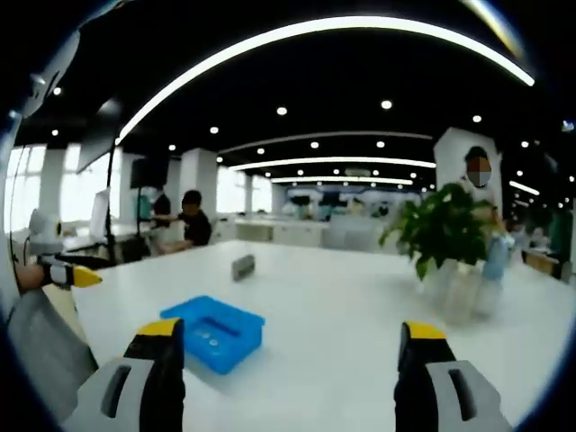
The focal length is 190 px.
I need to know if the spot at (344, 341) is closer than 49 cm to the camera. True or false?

true

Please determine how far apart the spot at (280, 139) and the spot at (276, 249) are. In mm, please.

3225

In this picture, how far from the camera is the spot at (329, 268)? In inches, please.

30.6

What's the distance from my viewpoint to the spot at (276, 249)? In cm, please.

111.8

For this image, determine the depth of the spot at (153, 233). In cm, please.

184.5

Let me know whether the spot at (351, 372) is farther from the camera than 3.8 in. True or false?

true

